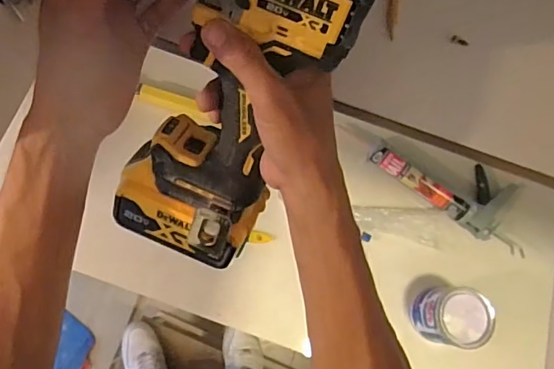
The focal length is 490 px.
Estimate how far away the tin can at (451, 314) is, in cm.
90.9
